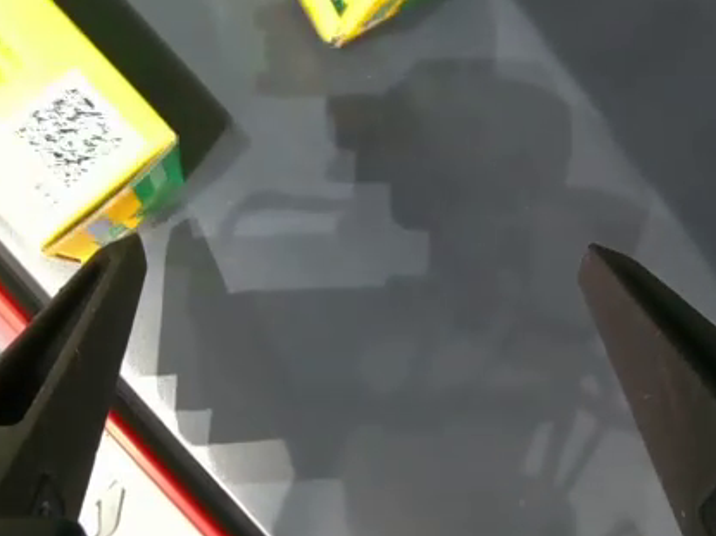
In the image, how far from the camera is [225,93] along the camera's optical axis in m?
0.155

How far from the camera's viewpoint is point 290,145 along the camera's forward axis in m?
0.160

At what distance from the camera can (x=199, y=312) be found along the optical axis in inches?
6.14

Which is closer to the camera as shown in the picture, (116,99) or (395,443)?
(116,99)

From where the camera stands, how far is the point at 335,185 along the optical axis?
0.163 m

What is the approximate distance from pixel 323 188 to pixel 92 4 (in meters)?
0.079

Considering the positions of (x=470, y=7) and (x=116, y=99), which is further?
(x=470, y=7)

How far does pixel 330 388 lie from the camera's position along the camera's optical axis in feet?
0.544

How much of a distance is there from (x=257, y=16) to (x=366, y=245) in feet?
0.233

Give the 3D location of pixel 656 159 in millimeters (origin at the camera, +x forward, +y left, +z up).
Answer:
(183, -94, 34)

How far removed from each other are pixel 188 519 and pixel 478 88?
151 millimetres

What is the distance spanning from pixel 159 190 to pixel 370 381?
0.082 meters

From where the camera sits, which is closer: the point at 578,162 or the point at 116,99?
the point at 116,99

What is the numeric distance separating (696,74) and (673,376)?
13.2 centimetres

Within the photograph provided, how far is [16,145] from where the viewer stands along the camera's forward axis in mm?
99

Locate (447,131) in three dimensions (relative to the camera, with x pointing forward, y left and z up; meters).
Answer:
(0.170, -0.026, 0.040)

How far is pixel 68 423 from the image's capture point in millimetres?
84

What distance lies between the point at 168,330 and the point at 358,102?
0.275 ft

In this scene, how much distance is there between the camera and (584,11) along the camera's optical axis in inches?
6.93

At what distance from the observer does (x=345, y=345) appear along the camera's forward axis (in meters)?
0.166

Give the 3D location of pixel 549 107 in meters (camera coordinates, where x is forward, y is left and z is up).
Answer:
(0.176, -0.058, 0.049)
